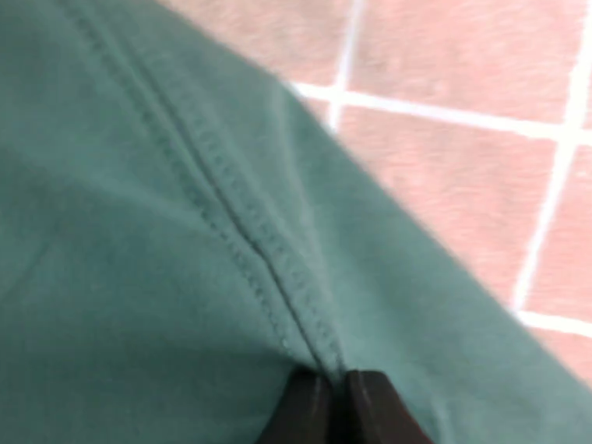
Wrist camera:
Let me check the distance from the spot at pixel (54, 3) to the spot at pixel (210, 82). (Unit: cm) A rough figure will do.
3
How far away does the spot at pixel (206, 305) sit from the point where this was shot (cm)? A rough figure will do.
14
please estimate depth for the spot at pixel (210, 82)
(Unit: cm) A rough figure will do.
14
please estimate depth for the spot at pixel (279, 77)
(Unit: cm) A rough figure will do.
14
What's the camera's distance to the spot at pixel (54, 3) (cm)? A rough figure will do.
13
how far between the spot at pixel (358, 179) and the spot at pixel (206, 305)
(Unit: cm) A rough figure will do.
4
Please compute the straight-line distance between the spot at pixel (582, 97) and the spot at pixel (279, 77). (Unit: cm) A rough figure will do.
6
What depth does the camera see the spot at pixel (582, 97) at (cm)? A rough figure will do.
15
